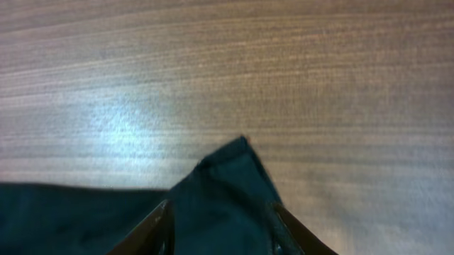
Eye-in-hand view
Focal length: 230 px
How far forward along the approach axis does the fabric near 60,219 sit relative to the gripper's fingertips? 8.6 cm
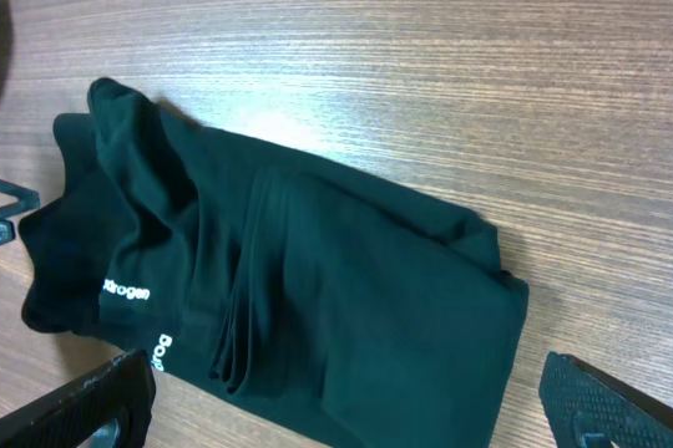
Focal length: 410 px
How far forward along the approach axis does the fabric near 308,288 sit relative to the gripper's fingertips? 14.8 cm
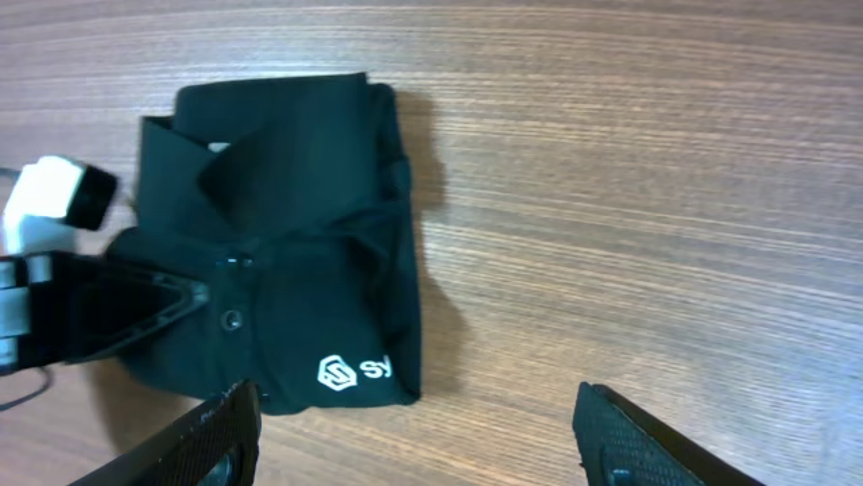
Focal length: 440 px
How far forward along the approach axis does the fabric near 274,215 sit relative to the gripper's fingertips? 16.6 cm
